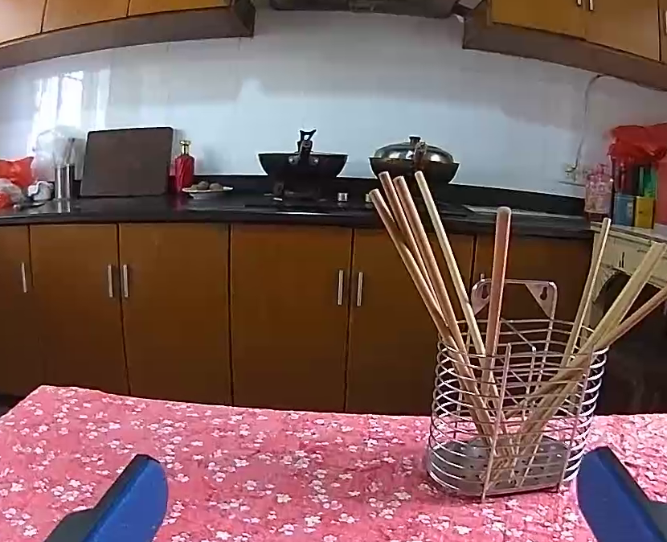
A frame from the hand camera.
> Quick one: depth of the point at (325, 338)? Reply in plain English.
From the viewpoint of this photo, the point at (325, 338) is 1549 mm away.
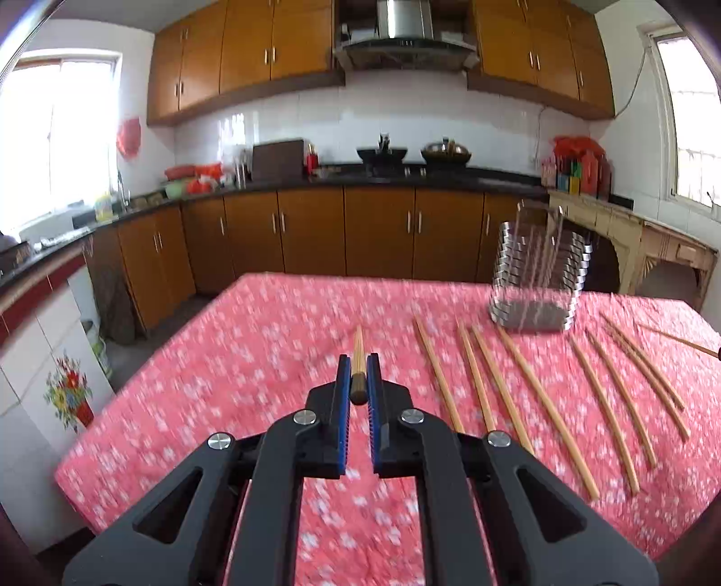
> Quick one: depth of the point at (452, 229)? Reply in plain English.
From the viewpoint of this photo, the point at (452, 229) is 1407 mm away.
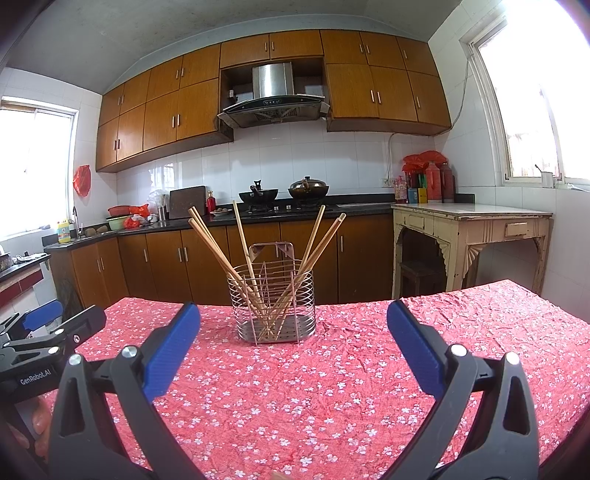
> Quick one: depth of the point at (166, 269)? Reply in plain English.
From the viewpoint of this photo, the point at (166, 269) is 1612 mm away.
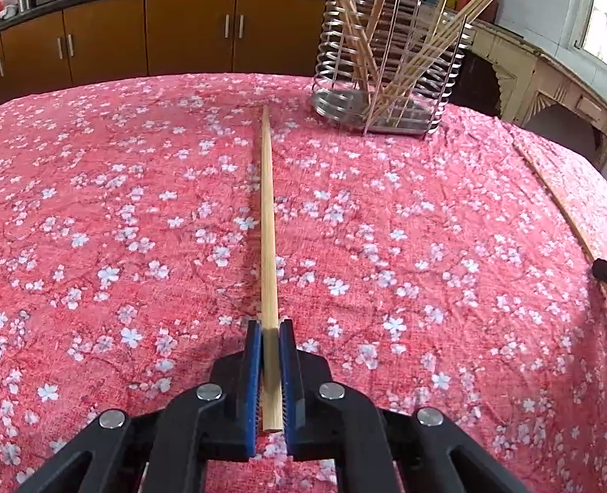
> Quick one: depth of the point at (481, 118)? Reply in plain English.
From the viewpoint of this photo, the point at (481, 118) is 416 mm away.
